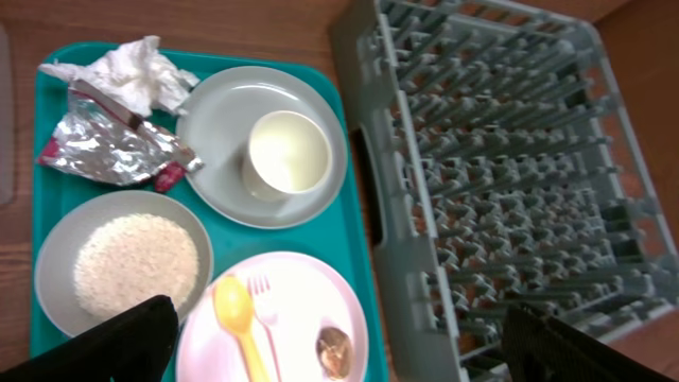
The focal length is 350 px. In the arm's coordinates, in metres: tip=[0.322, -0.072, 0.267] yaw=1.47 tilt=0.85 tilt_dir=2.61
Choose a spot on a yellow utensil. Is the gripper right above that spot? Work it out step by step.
Yellow utensil: pixel (234, 309)
Where the gripper would land: (216, 300)
Error right in the image ≈ 0.018 m
Error up in the image ≈ -0.008 m
Image right, in the arm's axes = (cos(yaw), sin(yaw)) = (cos(1.47), sin(1.47)) = (0.101, 0.995)
Image up, in the arm's axes = (-sin(yaw), cos(yaw)) = (-0.995, 0.101)
Move = error right × image right + error up × image up = 0.018 × (0.101, 0.995) + (-0.008) × (-0.995, 0.101) = (0.010, 0.017) m
New position = tip + move = (0.322, -0.072) + (0.010, 0.017) = (0.332, -0.055) m
Length of the move = √(0.010² + 0.017²) = 0.01972 m
Lined up (within 0.02 m)? 0.01972 < 0.02, so yes
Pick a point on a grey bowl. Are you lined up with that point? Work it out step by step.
Grey bowl: pixel (121, 203)
Where the gripper would land: (216, 300)
Error right in the image ≈ -0.088 m
Error up in the image ≈ 0.078 m
Image right, in the arm's axes = (cos(yaw), sin(yaw)) = (cos(1.47), sin(1.47)) = (0.101, 0.995)
Image up, in the arm's axes = (-sin(yaw), cos(yaw)) = (-0.995, 0.101)
Move = error right × image right + error up × image up = -0.088 × (0.101, 0.995) + 0.078 × (-0.995, 0.101) = (-0.086, -0.080) m
New position = tip + move = (0.322, -0.072) + (-0.086, -0.080) = (0.236, -0.152) m
Length of the move = √((-0.086)² + (-0.080)²) = 0.117 m
Lined up (within 0.02 m)? 0.117 ≥ 0.02, so no
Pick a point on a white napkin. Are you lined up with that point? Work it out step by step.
White napkin: pixel (135, 75)
Where the gripper would land: (216, 300)
Error right in the image ≈ -0.097 m
Error up in the image ≈ 0.197 m
Image right, in the arm's axes = (cos(yaw), sin(yaw)) = (cos(1.47), sin(1.47)) = (0.101, 0.995)
Image up, in the arm's axes = (-sin(yaw), cos(yaw)) = (-0.995, 0.101)
Move = error right × image right + error up × image up = -0.097 × (0.101, 0.995) + 0.197 × (-0.995, 0.101) = (-0.206, -0.077) m
New position = tip + move = (0.322, -0.072) + (-0.206, -0.077) = (0.116, -0.149) m
Length of the move = √((-0.206)² + (-0.077)²) = 0.220 m
Lined up (within 0.02 m)? 0.220 ≥ 0.02, so no
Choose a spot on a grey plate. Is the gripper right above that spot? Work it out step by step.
Grey plate: pixel (246, 91)
Where the gripper would land: (216, 300)
Error right in the image ≈ 0.009 m
Error up in the image ≈ 0.229 m
Image right, in the arm's axes = (cos(yaw), sin(yaw)) = (cos(1.47), sin(1.47)) = (0.101, 0.995)
Image up, in the arm's axes = (-sin(yaw), cos(yaw)) = (-0.995, 0.101)
Move = error right × image right + error up × image up = 0.009 × (0.101, 0.995) + 0.229 × (-0.995, 0.101) = (-0.227, 0.032) m
New position = tip + move = (0.322, -0.072) + (-0.227, 0.032) = (0.095, -0.040) m
Length of the move = √((-0.227)² + 0.032²) = 0.229 m
Lined up (within 0.02 m)? 0.229 ≥ 0.02, so no
